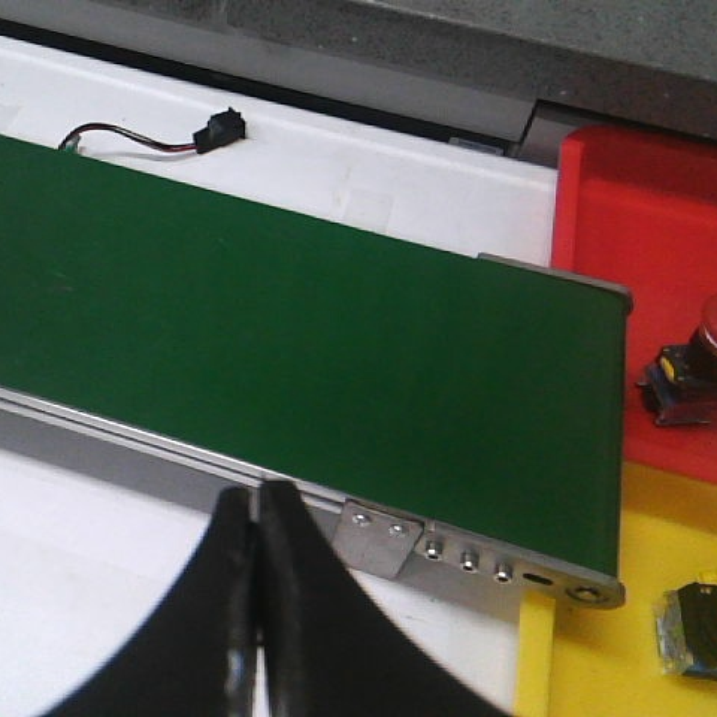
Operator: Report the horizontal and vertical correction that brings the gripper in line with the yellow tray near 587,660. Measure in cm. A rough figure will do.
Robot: The offset is 15 centimeters right and 18 centimeters down.
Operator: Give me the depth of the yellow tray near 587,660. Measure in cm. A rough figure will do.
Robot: 34 centimeters or so.
